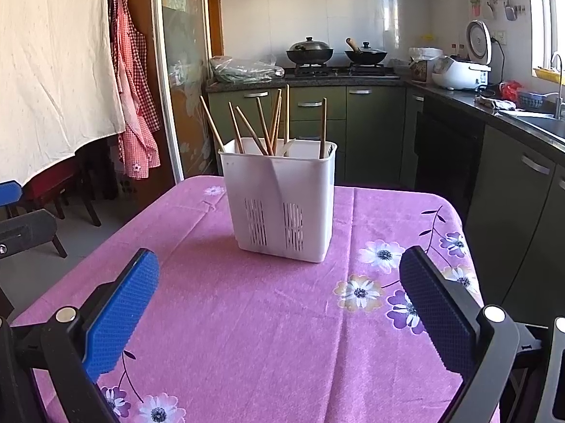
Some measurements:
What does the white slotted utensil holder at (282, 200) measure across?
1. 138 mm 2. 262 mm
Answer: 1
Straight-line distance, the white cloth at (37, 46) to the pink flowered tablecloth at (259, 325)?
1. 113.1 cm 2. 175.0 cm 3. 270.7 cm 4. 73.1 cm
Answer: 1
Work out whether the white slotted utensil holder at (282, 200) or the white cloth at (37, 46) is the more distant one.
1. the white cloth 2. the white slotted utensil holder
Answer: 1
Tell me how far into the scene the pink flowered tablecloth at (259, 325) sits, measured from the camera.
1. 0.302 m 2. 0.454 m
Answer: 1
